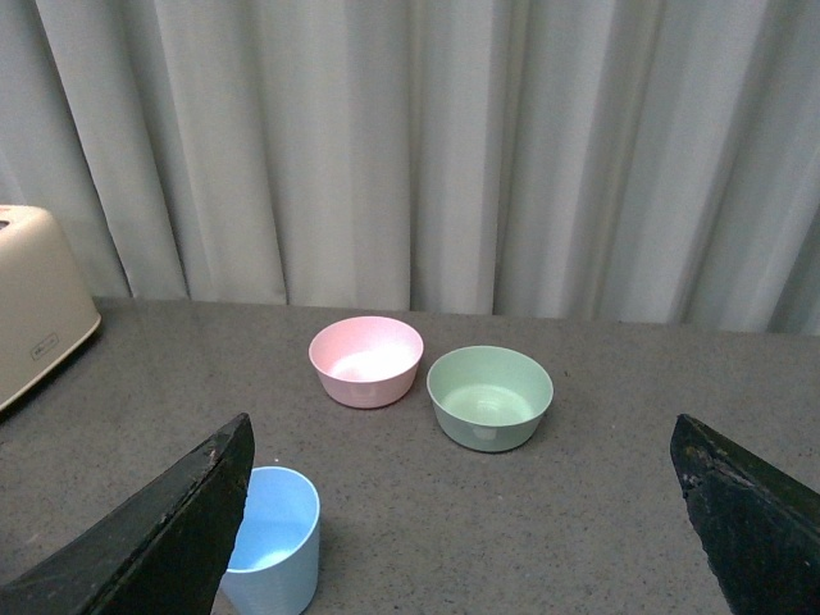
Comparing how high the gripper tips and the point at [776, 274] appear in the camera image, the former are lower.
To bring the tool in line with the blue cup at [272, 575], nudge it left.
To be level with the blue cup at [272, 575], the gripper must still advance 0.103 meters.
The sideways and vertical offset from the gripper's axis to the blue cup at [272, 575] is 0.089 meters left and 0.210 meters down.
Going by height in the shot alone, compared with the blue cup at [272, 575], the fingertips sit higher.
